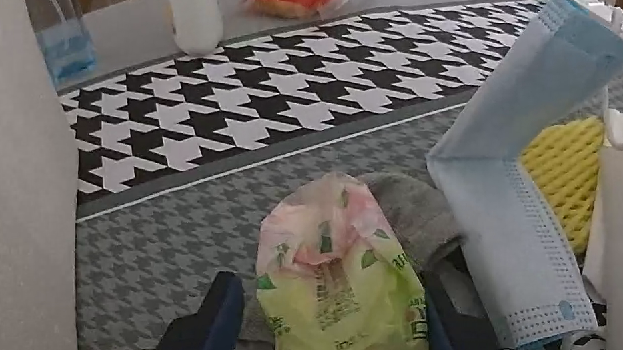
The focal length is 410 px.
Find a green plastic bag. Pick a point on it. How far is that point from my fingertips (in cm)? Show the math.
Where the fingertips would meet: pixel (324, 281), depth ≈ 13.1 cm
Green plastic bag: pixel (342, 298), depth ≈ 10.5 cm
Forward = object depth − fingertip depth = 10.5 − 13.1 = -2.6 cm
Right of the fingertips ≈ 0.5 cm
Down from the fingertips ≈ -0.2 cm
Distance = √(forward² + right² + down²) = √((-2.6)² + 0.5² + (-0.2)²) = 2.7 cm
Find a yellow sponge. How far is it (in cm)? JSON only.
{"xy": [561, 159], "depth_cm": 18.0}
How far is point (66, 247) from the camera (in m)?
0.146
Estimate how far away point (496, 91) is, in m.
0.137
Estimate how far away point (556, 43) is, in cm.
11.3
